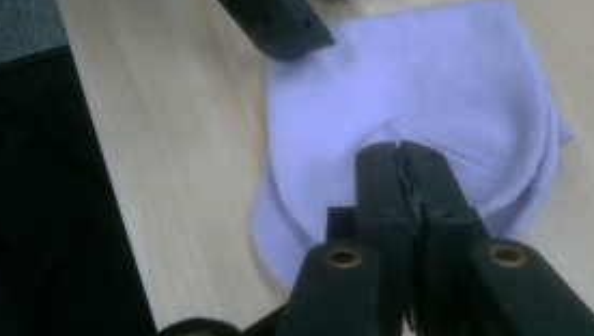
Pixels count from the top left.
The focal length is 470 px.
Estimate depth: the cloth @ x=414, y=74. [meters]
0.144 meters
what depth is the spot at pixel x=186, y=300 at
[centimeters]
14.7 centimeters
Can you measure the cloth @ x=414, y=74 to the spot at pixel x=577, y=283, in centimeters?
8.0 centimeters
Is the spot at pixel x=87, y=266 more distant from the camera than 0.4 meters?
No
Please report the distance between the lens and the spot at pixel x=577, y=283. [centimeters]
13.2 centimeters
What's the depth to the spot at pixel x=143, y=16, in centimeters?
18.5 centimeters
